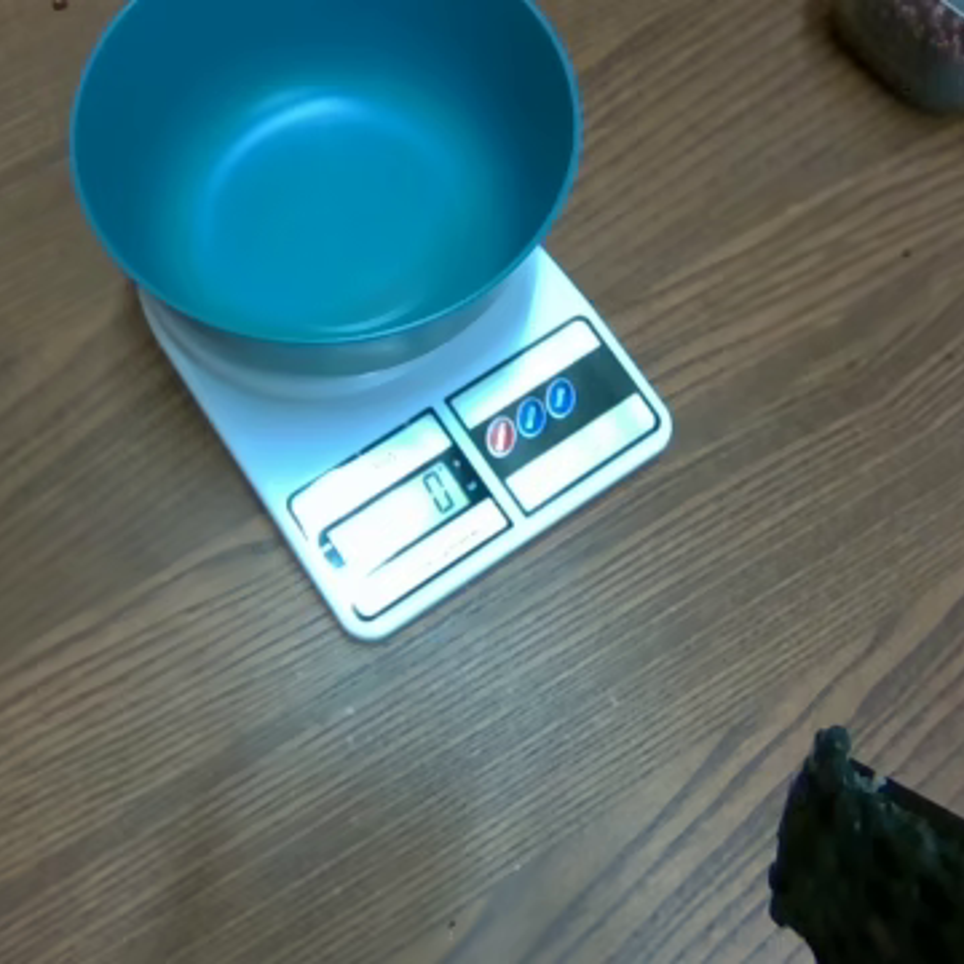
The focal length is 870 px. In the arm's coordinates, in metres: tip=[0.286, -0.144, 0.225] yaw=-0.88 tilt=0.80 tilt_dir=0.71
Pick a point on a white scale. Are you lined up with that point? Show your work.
White scale: at (419, 464)
Going straight down, the gripper lands at: (388, 794)
Offset right in the image ≈ 0.011 m
Offset up in the image ≈ 0.118 m
Image right, in the arm's axes = (cos(yaw), sin(yaw)) = (cos(-0.88), sin(-0.88)) = (0.637, -0.771)
Image up, in the arm's axes = (-sin(yaw), cos(yaw)) = (0.771, 0.637)
Move = offset right × image right + offset up × image up = 0.011 × (0.637, -0.771) + 0.118 × (0.771, 0.637) = (0.098, 0.067) m
New position = tip + move = (0.286, -0.144) + (0.098, 0.067) = (0.384, -0.077) m
Length of the move = √(0.098² + 0.067²) = 0.119 m
Lined up (within 0.02 m)? 0.119 ≥ 0.02, so no
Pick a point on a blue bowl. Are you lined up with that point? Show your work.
Blue bowl: at (322, 143)
Going straight down, the gripper lands at: (388, 794)
Offset right in the image ≈ -0.029 m
Offset up in the image ≈ 0.246 m
Image right, in the arm's axes = (cos(yaw), sin(yaw)) = (cos(-0.88), sin(-0.88)) = (0.637, -0.771)
Image up, in the arm's axes = (-sin(yaw), cos(yaw)) = (0.771, 0.637)
Move = offset right × image right + offset up × image up = -0.029 × (0.637, -0.771) + 0.246 × (0.771, 0.637) = (0.171, 0.179) m
New position = tip + move = (0.286, -0.144) + (0.171, 0.179) = (0.457, 0.035) m
Length of the move = √(0.171² + 0.179²) = 0.248 m
Lined up (within 0.02 m)? 0.248 ≥ 0.02, so no
